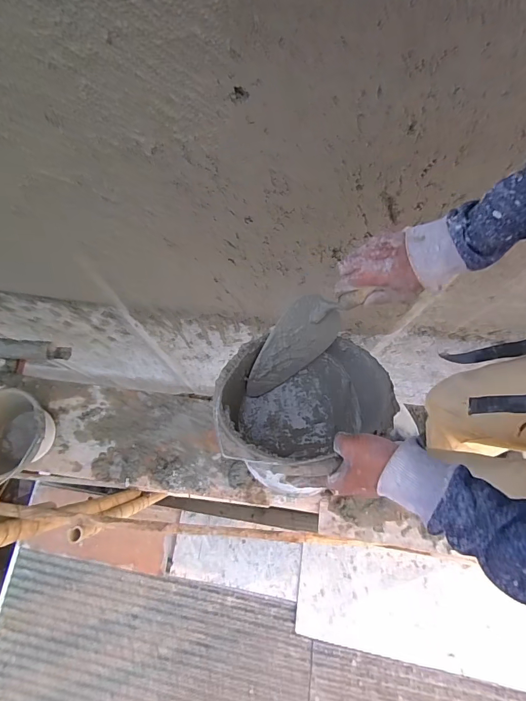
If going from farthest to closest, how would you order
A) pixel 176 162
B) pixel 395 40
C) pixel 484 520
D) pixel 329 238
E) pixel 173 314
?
pixel 173 314 → pixel 329 238 → pixel 176 162 → pixel 395 40 → pixel 484 520

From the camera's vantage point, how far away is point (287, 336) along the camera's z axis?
1.887 ft

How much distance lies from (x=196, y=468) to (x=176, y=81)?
980 millimetres

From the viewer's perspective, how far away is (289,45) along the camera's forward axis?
454 millimetres

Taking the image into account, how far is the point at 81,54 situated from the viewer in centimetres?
48.1

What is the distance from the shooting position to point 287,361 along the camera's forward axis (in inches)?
23.03

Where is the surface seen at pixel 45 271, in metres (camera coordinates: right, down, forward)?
(-0.787, -0.288, 1.321)

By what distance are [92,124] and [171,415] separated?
0.84 metres

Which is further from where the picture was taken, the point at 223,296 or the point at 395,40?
the point at 223,296

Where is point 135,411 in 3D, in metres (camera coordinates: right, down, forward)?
(-0.403, 0.188, 1.198)

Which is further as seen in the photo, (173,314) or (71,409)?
(173,314)

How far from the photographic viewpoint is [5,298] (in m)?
1.48

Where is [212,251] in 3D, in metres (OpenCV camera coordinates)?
(-0.132, -0.263, 0.969)

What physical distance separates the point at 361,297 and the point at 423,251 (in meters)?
0.11

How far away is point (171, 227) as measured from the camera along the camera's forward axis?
87.6 centimetres

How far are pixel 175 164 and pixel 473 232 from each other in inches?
20.43

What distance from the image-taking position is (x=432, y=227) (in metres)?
0.44

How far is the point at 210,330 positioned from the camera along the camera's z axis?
159.6 cm

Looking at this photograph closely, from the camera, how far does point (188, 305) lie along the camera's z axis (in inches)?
52.66

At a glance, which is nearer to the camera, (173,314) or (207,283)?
(207,283)

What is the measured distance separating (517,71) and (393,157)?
19.1 cm

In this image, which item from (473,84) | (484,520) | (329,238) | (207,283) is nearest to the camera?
(484,520)

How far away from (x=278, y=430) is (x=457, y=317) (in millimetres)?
900
